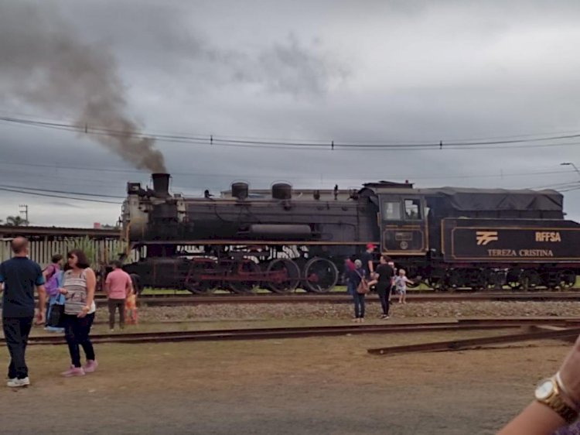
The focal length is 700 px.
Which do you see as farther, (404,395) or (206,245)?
(206,245)

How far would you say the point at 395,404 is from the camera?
691cm

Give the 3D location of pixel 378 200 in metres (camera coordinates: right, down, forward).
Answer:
(2.75, -0.54, 21.86)

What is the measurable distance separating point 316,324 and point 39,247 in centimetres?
2149

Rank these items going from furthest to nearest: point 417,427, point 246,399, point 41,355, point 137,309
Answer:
point 137,309, point 41,355, point 246,399, point 417,427

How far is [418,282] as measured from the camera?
22.3 m

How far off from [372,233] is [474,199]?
3729 millimetres

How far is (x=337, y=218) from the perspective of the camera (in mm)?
21812

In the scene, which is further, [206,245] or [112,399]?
[206,245]

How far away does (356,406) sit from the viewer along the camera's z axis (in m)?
6.82

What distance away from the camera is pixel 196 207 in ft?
68.2

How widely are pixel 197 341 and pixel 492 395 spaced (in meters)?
5.30

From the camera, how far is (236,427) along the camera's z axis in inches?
239

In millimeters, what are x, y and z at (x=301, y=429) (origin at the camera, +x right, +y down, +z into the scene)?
(102, 1806, 5988)

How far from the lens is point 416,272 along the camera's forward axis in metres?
22.4

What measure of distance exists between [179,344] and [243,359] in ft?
6.01

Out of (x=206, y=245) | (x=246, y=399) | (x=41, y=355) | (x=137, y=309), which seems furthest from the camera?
(x=206, y=245)

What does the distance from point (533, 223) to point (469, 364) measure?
1500 centimetres

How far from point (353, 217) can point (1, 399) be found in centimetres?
1562

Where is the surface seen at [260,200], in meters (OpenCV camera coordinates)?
(-0.91, -0.53, 21.61)

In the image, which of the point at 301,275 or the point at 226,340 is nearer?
the point at 226,340

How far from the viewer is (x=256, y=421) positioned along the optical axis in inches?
247

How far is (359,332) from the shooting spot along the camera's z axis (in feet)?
39.4
